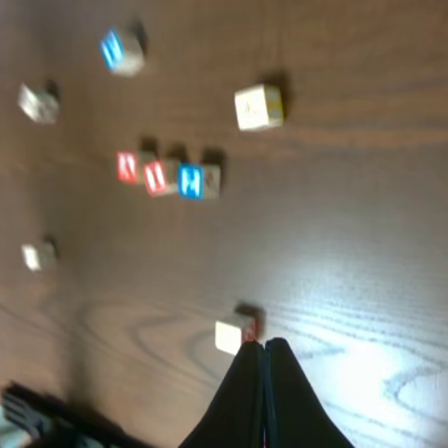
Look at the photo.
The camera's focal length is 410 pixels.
- How much jaw opening does the cube at pixel (200, 176) require, in m?
- Roughly 0.041 m.
- In this image, is the block at pixel (258, 100) narrower than 0.022 m? Yes or no?
- No.
- what is distance of the cube at pixel (200, 176) to the camera
Give it in m.
- 0.391 m from the camera.
